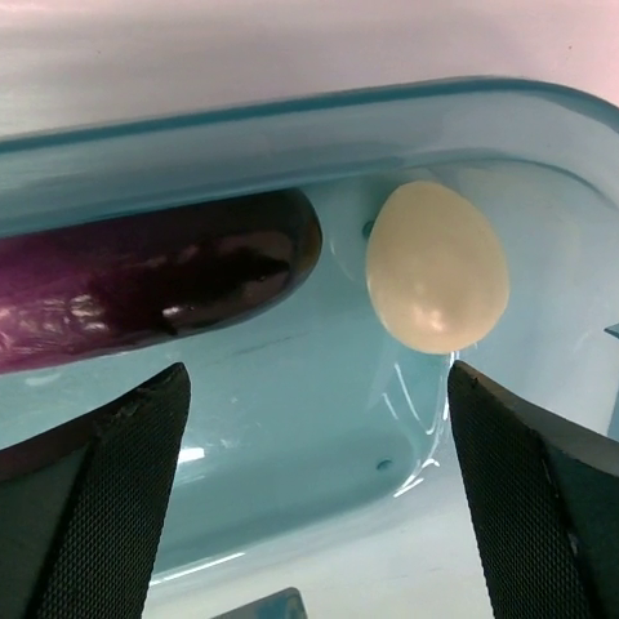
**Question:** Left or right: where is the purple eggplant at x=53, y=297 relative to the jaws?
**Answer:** Left!

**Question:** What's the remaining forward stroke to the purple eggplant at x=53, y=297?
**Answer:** 0.6 cm in the pointing direction.

